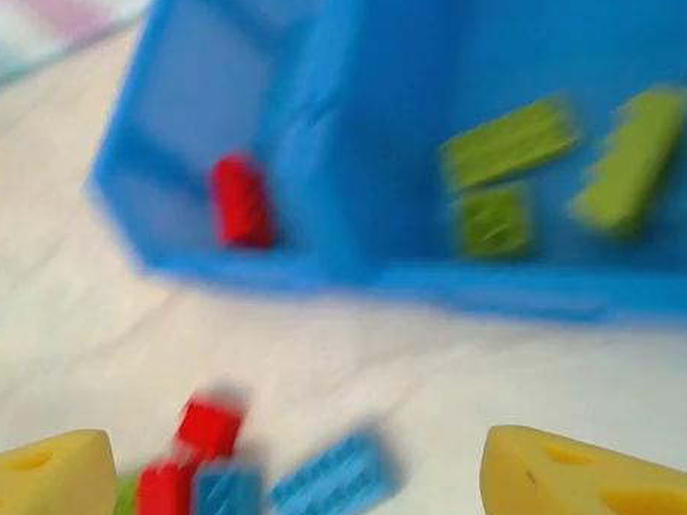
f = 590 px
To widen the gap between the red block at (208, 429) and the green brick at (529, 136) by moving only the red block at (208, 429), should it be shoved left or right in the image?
left
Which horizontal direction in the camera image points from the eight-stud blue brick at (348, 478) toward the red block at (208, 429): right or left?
left
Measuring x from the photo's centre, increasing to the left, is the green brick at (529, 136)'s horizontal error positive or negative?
negative
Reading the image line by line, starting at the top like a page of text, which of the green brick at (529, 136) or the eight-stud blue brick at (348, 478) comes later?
the eight-stud blue brick
